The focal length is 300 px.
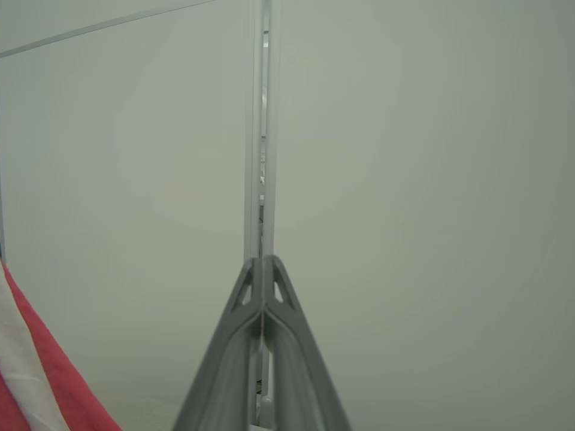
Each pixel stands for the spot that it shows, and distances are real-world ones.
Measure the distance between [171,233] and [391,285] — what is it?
56.7 centimetres

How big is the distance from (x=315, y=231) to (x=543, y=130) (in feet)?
1.49

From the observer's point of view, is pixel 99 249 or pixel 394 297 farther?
pixel 99 249

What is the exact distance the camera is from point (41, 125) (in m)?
0.90

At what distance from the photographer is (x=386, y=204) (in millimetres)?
649

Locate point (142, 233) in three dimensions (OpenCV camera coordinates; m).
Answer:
(-0.415, 0.051, 0.809)

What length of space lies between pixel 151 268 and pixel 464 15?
0.91 m

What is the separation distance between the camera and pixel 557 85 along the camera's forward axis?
21.99 inches

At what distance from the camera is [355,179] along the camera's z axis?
0.66 m

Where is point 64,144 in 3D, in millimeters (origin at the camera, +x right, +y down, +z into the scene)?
(-695, -224, 872)

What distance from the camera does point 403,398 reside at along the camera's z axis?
0.64 metres

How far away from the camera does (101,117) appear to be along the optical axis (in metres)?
0.83

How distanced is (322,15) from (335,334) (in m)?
0.71

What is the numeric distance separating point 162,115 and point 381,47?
21.50 inches

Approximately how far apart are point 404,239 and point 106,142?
2.744 ft

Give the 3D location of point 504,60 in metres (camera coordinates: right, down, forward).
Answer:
(0.394, -0.283, 0.583)

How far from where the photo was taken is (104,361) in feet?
2.79

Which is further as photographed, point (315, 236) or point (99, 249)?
point (99, 249)

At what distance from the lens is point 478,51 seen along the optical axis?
23.44 inches

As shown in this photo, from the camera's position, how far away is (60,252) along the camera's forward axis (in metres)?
0.89

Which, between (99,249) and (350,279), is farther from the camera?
(99,249)
